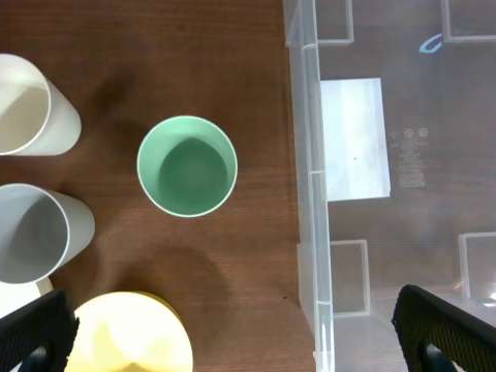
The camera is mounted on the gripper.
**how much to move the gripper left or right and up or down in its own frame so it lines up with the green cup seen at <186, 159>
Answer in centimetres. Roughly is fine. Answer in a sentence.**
The gripper should go 5 centimetres to the left and 5 centimetres down.

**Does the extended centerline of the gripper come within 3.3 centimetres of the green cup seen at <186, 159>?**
no

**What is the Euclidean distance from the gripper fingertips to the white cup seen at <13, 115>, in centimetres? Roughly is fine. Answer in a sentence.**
The straight-line distance between the gripper tips and the white cup seen at <13, 115> is 32 centimetres.

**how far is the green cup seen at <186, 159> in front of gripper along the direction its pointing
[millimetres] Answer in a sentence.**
The approach-axis offset between the TCP and the green cup seen at <186, 159> is 241 millimetres.

